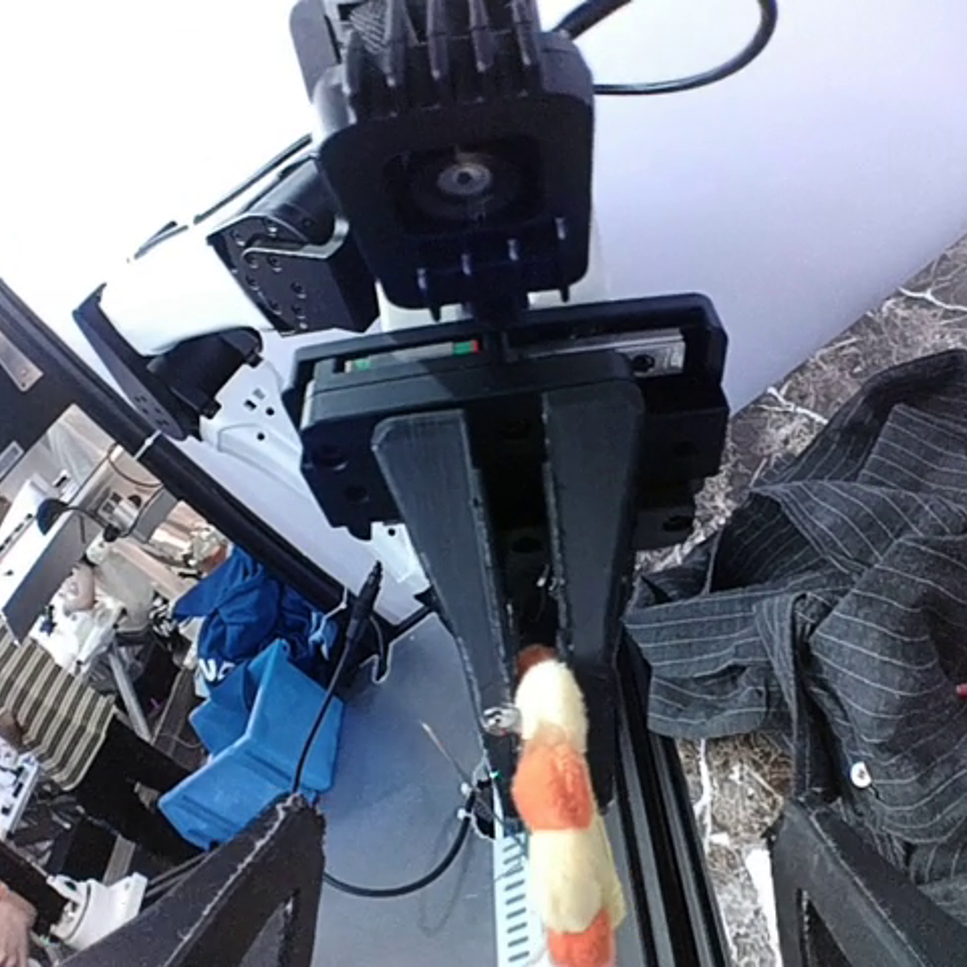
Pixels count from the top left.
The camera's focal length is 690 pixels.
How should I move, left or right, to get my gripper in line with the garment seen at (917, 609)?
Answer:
Right.
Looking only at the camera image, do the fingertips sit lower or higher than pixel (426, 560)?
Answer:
Lower.
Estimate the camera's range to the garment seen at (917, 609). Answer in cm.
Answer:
Approximately 22.6 cm.
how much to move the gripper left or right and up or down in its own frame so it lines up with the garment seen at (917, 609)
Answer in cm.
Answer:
Right 13.5 cm, then down 5.2 cm.
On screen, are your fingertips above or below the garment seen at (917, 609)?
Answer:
Below.
